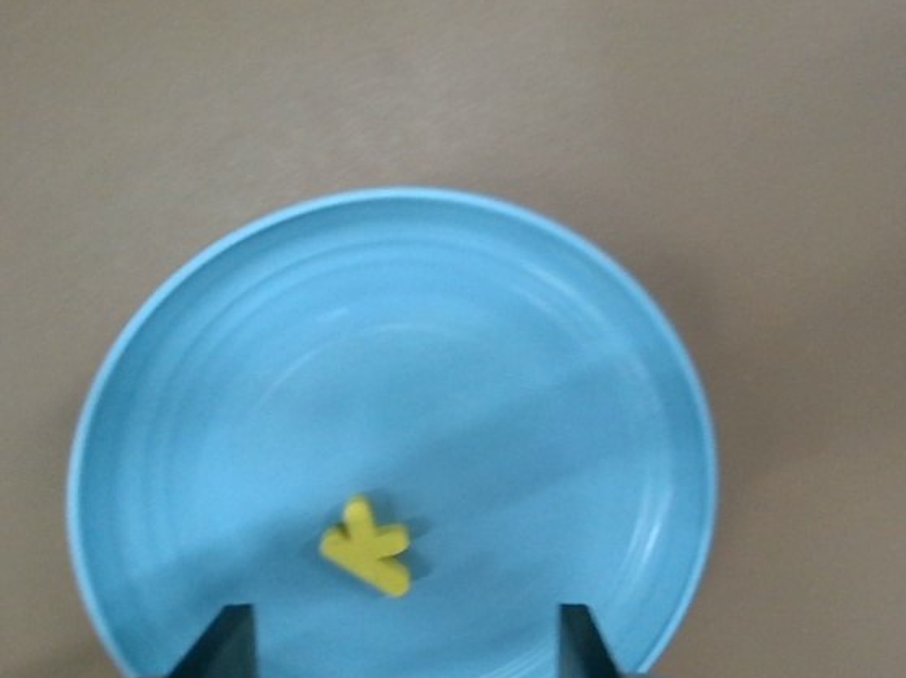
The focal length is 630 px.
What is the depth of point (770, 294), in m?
0.221
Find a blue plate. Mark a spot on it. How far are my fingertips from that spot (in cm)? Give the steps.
Where the fingertips would meet: pixel (407, 627), depth ≈ 16.4 cm
Blue plate: pixel (247, 318), depth ≈ 19.0 cm
Forward = object depth - fingertip depth = 19.0 - 16.4 = 2.6 cm
Right of the fingertips ≈ -5.0 cm
Down from the fingertips ≈ -8.4 cm
Distance = √(forward² + right² + down²) = √(2.6² + (-5.0)² + (-8.4)²) = 10.1 cm
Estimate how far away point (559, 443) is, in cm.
21.2
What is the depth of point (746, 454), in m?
0.231
